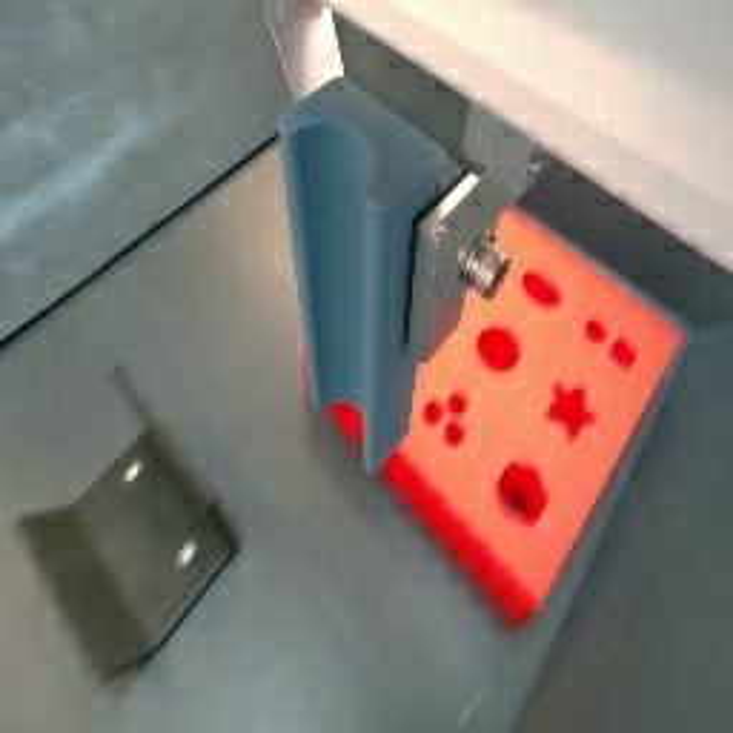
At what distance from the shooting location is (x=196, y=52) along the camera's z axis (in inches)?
20.65

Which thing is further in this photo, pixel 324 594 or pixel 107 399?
pixel 107 399

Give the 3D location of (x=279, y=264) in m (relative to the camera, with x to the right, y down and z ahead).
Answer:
(-0.085, -0.082, 0.482)

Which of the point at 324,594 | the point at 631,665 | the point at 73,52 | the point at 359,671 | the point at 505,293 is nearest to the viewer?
the point at 631,665

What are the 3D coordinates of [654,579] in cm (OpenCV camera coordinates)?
(20.1, 10.9, 30.1)

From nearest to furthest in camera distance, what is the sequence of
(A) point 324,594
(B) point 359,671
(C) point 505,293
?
(B) point 359,671
(A) point 324,594
(C) point 505,293

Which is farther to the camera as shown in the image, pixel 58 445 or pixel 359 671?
pixel 58 445

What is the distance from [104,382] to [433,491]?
1.029 ft

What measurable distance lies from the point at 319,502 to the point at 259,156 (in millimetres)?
358

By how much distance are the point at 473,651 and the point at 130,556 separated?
262 mm

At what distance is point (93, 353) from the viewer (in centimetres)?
43.2

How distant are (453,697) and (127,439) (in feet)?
1.012

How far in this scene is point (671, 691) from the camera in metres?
0.252

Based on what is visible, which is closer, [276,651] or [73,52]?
[276,651]

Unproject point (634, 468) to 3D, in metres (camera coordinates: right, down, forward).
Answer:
(0.234, 0.065, 0.375)

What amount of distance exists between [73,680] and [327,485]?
0.207m

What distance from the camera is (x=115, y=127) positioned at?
0.481 m

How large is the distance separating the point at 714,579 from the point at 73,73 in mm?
644

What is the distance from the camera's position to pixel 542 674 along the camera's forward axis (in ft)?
1.001

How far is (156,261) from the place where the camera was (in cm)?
48.4

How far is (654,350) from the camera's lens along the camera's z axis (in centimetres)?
37.0

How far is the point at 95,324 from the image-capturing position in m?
0.447

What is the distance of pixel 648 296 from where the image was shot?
0.458 m
